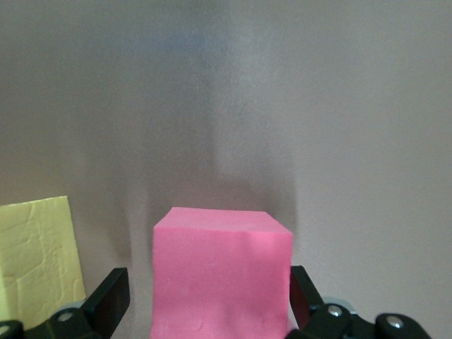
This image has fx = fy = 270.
**Give the pixel coordinates of the yellow block. Not visible? Then just say "missing".**
(39,246)

